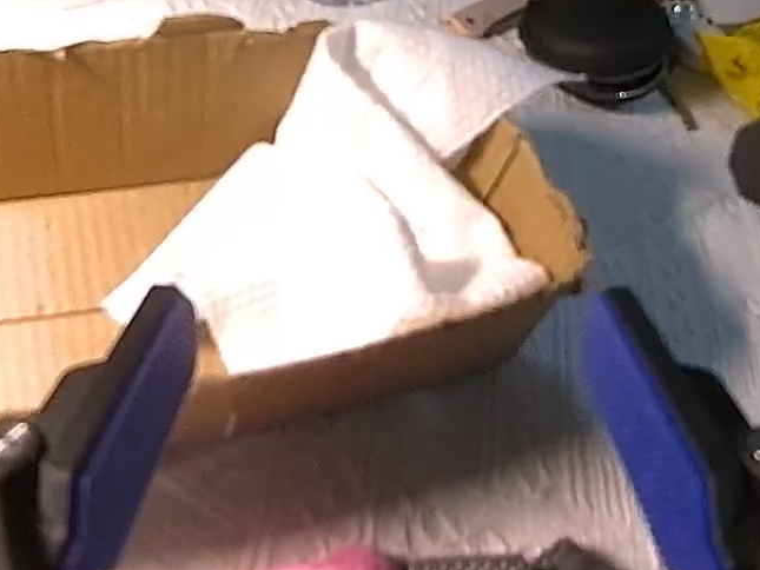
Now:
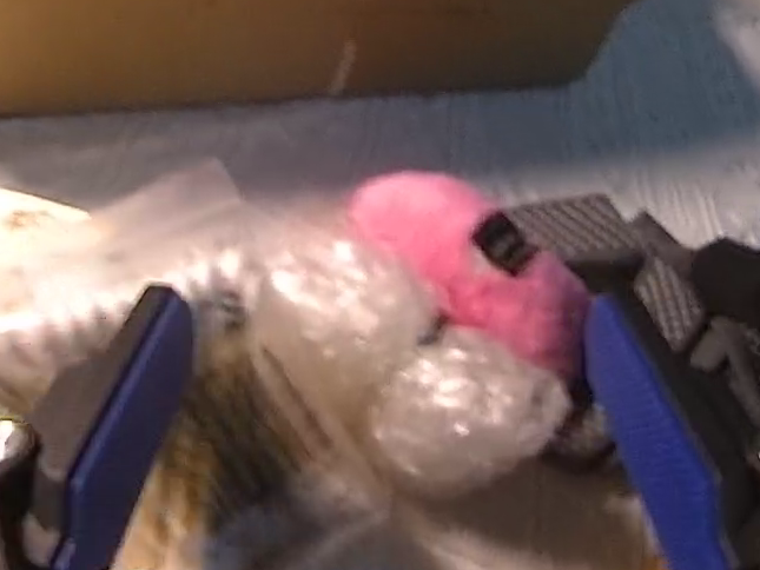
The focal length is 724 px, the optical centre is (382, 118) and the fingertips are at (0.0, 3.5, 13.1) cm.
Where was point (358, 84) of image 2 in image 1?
[251, 424]
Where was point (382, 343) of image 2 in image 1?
out of view
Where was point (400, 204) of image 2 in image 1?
out of view
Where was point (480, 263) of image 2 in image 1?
out of view
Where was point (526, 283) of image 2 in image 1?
out of view
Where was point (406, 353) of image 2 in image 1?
out of view
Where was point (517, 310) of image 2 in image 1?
out of view
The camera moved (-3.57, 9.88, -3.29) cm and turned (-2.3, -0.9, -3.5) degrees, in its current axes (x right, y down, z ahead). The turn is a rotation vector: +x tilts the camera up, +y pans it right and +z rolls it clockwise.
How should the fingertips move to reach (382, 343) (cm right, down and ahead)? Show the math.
In image 1: out of view, so can't triangulate
Depth ~ 14.5 cm
Right of the camera ~ 0.0 cm
Down from the camera ~ 4.7 cm
From the fingertips = (right, down, depth) - fingertips = (0.0, 4.7, 14.5) - (0.0, 3.5, 13.1) = (0.0, 1.2, 1.4) cm
Is that point where the fingertips would close? maybe
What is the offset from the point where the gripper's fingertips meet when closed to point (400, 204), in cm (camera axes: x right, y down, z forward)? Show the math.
In image 1: out of view, so can't triangulate
Depth ~ 19.2 cm
Right of the camera = (x - centre x) * depth / focal length = (400 - 382) * 19.2 / 724 = 0.5 cm
Down from the camera = (y - centre y) * depth / focal length = (204 - 118) * 19.2 / 724 = 2.3 cm
From the fingertips = (right, down, depth) - fingertips = (0.5, 2.3, 19.2) - (0.0, 3.5, 13.1) = (0.5, -1.2, 6.1) cm
Is that point where the fingertips would close? no
